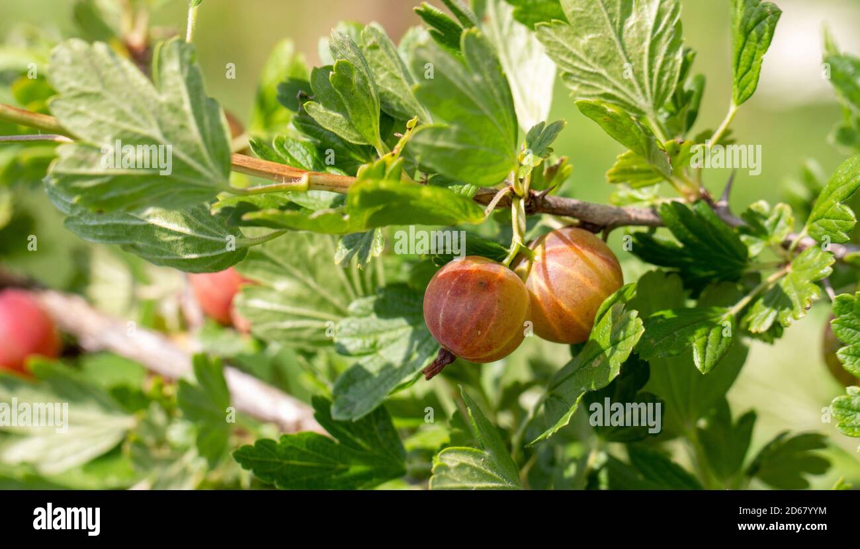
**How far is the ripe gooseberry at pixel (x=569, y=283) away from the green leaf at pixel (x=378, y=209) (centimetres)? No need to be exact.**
4 centimeters.

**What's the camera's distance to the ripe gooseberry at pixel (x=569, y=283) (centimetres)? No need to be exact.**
18 centimeters.

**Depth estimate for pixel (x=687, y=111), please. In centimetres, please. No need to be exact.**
20 centimeters.

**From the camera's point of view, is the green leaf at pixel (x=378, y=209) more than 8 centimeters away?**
Yes.

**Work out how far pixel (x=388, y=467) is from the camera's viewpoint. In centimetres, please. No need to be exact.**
21 centimeters.

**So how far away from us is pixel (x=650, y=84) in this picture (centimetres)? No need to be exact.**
19 centimeters.

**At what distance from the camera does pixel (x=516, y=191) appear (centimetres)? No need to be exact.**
18 centimeters.

